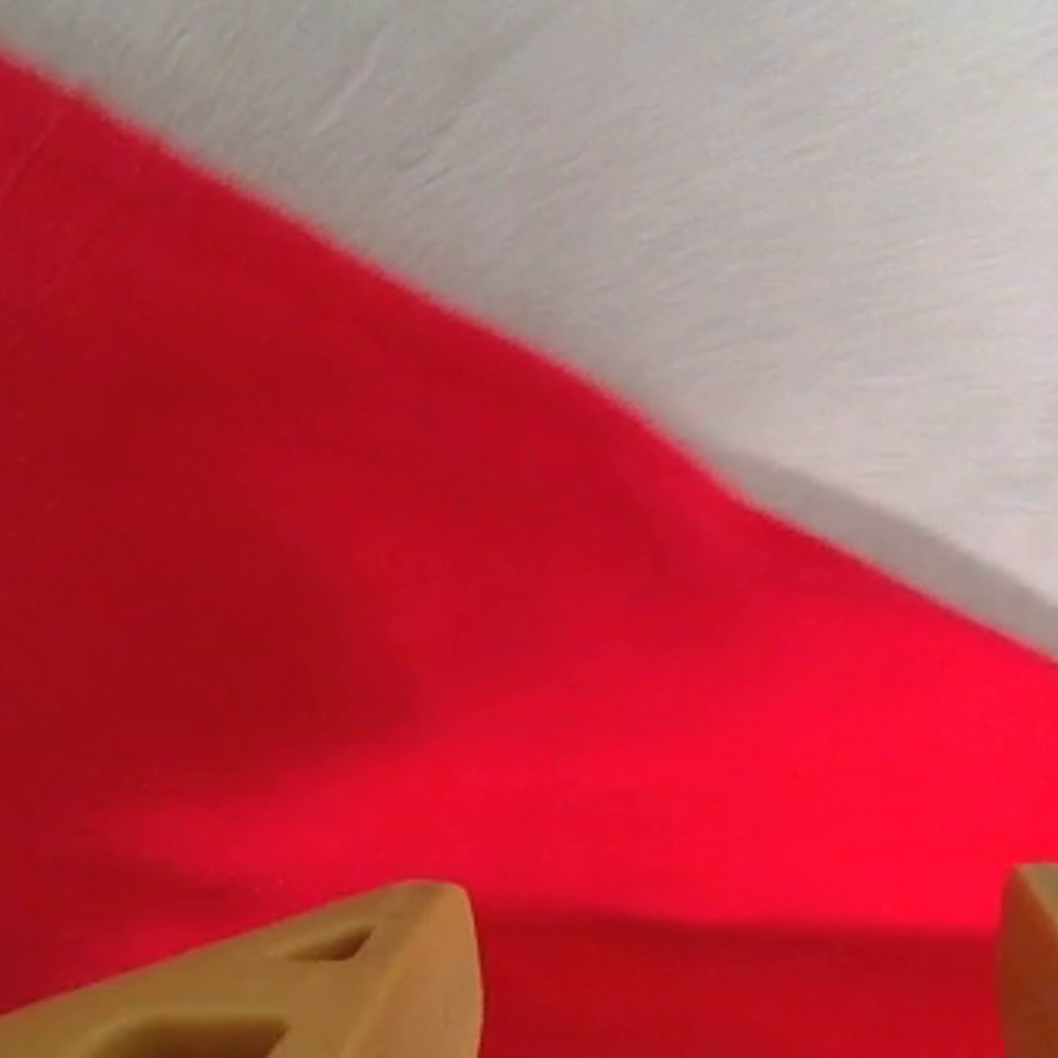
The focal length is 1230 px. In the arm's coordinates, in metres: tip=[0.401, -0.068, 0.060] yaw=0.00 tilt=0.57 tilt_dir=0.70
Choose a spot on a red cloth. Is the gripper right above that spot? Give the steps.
Red cloth: pixel (196, 588)
Spot straight below the gripper: (564, 774)
Offset right in the image ≈ -0.035 m
Offset up in the image ≈ 0.022 m
Image right, in the arm's axes = (cos(yaw), sin(yaw)) = (cos(0.00), sin(0.00)) = (1.000, 0.000)
Image up, in the arm's axes = (-sin(yaw), cos(yaw)) = (0.000, 1.000)
Move = offset right × image right + offset up × image up = -0.035 × (1.000, 0.000) + 0.022 × (0.000, 1.000) = (-0.035, 0.022) m
Goal = tip + move = (0.401, -0.068) + (-0.035, 0.022) = (0.366, -0.046) m
Distance to move = √((-0.035)² + 0.022²) = 0.041 m
Lined up (within 0.02 m)? 0.041 ≥ 0.02, so no
